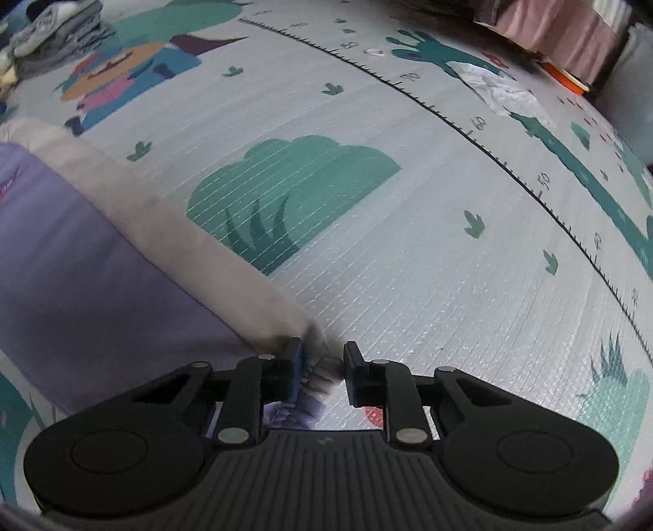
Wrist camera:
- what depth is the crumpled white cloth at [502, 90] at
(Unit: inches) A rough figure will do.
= 13
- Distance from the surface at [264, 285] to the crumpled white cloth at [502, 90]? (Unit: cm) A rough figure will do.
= 45
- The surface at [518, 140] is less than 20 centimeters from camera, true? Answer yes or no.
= no
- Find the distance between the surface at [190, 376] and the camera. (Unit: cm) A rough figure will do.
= 8
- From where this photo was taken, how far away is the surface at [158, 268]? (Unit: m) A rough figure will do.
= 0.17
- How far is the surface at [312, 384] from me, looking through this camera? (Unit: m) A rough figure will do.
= 0.15
